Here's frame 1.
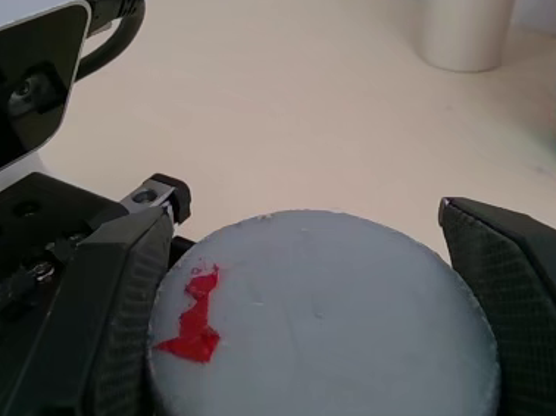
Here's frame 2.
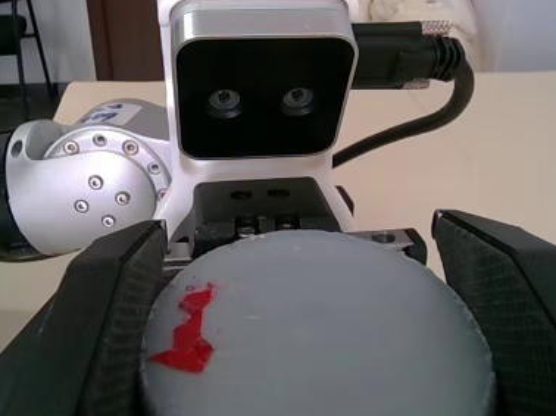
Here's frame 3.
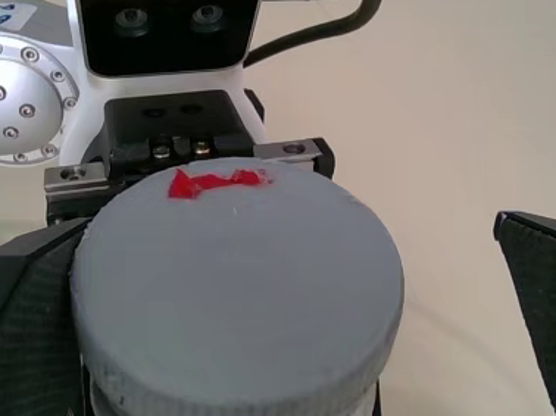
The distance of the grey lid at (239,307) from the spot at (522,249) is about 4.9 cm.
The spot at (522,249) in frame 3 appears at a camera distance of 9.6 cm.
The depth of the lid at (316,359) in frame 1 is 7.7 cm.
